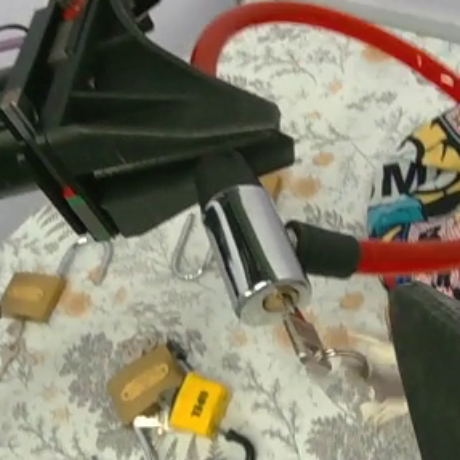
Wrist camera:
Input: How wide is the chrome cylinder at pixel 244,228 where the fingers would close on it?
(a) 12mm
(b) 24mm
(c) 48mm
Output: b
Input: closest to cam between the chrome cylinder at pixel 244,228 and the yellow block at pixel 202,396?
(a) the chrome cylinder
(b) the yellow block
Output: a
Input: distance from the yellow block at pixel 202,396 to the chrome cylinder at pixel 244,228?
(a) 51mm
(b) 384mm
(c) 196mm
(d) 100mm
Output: b
